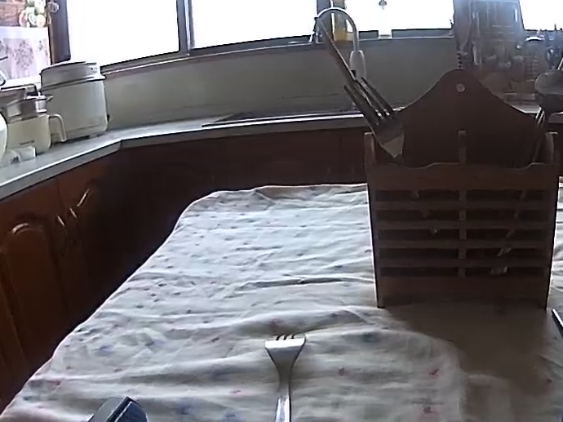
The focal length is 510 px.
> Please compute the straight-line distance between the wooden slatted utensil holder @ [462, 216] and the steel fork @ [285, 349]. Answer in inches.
About 6.4 inches.
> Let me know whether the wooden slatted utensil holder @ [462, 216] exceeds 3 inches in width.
Yes.
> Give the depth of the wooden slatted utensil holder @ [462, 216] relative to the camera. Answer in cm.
37.2 centimetres from the camera.
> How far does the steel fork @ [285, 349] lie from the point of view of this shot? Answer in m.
0.333 metres, roughly.
